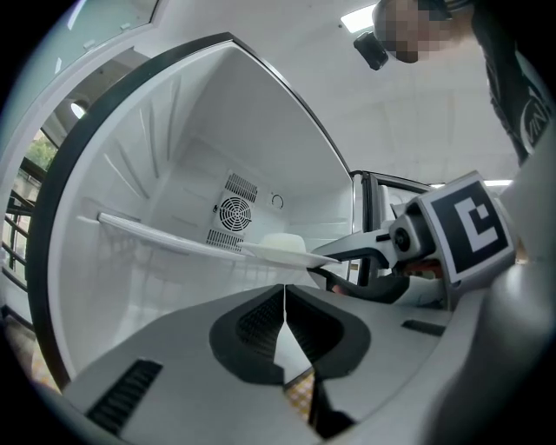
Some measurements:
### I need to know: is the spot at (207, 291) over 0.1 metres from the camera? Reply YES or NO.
YES

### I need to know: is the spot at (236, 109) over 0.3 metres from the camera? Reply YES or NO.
NO

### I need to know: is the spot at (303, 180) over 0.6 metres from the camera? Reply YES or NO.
NO

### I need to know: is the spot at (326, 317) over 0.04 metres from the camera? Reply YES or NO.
YES

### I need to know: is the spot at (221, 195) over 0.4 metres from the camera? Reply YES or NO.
NO

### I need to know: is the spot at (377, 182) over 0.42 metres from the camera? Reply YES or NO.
NO

